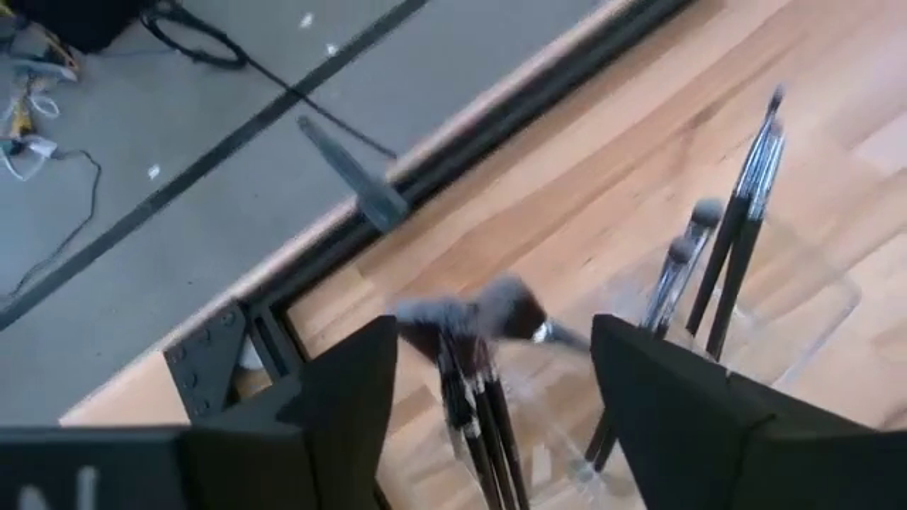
Which direction, left or right from the camera's perspective, does the thin makeup brush at pixel x=739, y=204 travel if someone pushes it directly away from the black brush at pixel x=515, y=318?
Right
Suppose the black frame rail at pixel x=252, y=319 leans over sideways onto the thin makeup brush at pixel x=739, y=204. Which side of the black frame rail at pixel x=252, y=319 should be propped, right or left, camera's view?
Right
To decrease the gap between the black frame rail at pixel x=252, y=319 and the black brush at pixel x=515, y=318 by moving only the black frame rail at pixel x=252, y=319, do I sweep it right or left in the image?
Right
To drag a selection box from the center of the thin makeup brush at pixel x=739, y=204 to the center of the black frame rail at pixel x=252, y=319 in top-origin pixel coordinates, would the y displacement be negative or positive?
Positive
